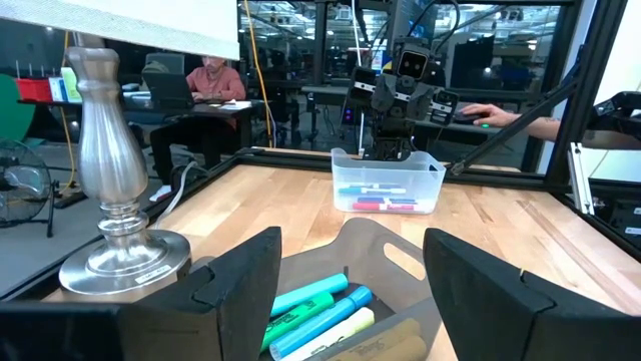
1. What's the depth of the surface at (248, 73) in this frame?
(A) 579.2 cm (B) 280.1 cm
B
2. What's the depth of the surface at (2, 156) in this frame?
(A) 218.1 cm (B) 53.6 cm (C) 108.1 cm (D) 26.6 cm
A
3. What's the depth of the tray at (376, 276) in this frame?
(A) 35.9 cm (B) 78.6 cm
A
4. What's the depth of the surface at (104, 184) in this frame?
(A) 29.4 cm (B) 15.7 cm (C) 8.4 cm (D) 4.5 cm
A
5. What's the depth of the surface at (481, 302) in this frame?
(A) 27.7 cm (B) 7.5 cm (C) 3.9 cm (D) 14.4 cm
B
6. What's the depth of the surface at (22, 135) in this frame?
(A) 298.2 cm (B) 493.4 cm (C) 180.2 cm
A
